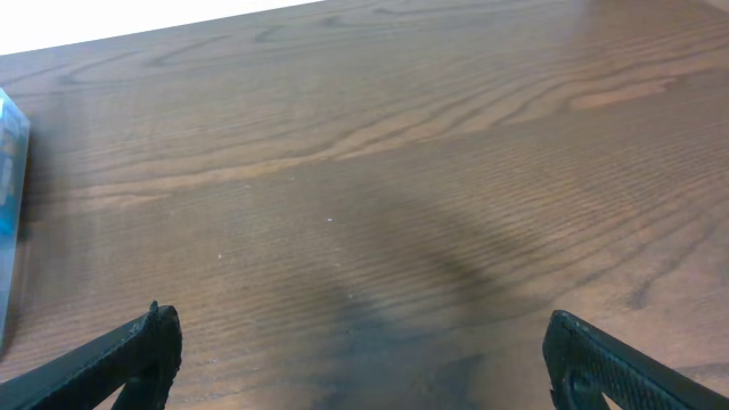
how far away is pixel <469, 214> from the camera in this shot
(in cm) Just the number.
27.1
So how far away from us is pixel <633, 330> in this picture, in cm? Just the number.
21.0
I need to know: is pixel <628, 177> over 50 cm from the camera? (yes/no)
no
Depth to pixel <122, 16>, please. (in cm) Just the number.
49.6
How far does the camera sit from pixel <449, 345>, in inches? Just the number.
8.4
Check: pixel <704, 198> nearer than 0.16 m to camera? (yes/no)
no
